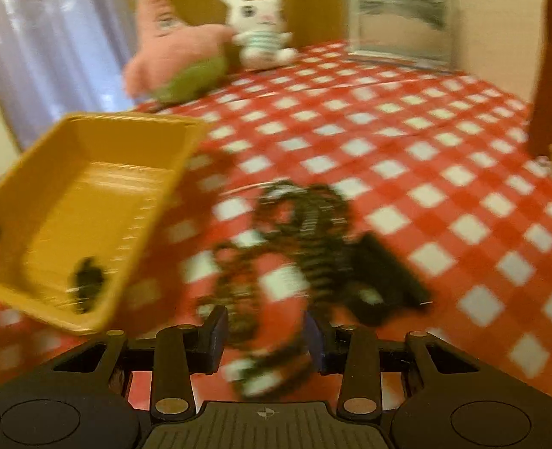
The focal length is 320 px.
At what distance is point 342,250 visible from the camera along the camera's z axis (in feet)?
0.738

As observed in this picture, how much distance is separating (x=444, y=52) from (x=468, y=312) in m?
0.490

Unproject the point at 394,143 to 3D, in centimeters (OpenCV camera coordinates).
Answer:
(13.8, -9.5, 35.1)

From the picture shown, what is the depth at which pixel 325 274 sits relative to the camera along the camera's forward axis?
0.706 feet

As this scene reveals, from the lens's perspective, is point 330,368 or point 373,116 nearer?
point 330,368

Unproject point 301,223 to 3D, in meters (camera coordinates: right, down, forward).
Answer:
(0.021, -0.001, 0.270)

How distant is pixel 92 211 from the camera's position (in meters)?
0.323

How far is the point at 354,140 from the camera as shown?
366 mm

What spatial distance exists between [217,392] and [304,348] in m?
0.064

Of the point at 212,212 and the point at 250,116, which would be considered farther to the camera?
the point at 250,116

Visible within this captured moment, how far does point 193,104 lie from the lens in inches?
20.91

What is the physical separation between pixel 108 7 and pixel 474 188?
4.801 ft

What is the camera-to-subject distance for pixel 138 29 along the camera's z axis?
481mm

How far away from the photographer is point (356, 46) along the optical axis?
54.9cm

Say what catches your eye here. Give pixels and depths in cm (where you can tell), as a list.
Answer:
- bead necklaces (300, 240)
- tablecloth (417, 145): 34.2 cm

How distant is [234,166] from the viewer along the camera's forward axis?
37.2 cm

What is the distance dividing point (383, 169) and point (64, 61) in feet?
4.698

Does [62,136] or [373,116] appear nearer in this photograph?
[62,136]
